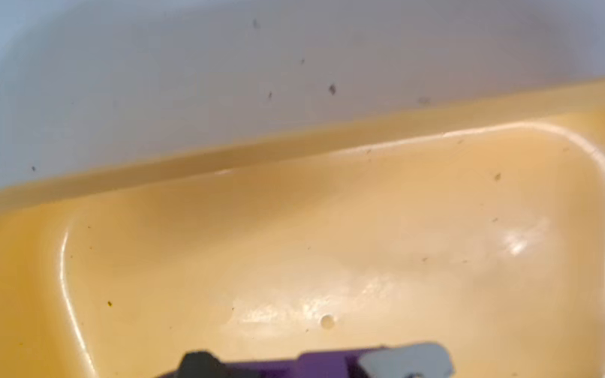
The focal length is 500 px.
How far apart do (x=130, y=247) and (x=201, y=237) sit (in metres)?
0.029

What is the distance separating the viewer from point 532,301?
0.200 meters

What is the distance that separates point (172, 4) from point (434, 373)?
141mm

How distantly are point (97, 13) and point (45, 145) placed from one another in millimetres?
50

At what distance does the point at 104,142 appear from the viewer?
7.24 inches

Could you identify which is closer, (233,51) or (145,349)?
(233,51)

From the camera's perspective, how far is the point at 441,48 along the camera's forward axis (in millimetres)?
178

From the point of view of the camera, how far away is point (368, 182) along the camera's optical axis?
0.188 m

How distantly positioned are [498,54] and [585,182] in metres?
0.053

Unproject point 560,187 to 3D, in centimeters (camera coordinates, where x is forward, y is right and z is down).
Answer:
(18.9, 8.9, 0.0)

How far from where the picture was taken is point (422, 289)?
0.199 metres

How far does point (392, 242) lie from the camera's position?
0.636ft

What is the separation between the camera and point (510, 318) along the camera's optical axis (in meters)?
0.202

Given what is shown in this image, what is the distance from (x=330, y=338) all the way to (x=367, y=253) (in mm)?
37

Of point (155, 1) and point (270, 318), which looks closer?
point (155, 1)

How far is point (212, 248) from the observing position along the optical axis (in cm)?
19.3

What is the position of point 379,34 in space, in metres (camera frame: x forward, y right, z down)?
(0.176, 0.024, -0.048)

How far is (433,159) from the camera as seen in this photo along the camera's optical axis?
7.33 inches

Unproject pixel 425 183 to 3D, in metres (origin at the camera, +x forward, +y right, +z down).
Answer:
(0.188, 0.043, -0.001)

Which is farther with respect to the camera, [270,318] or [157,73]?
[270,318]

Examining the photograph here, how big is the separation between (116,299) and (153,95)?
0.258ft
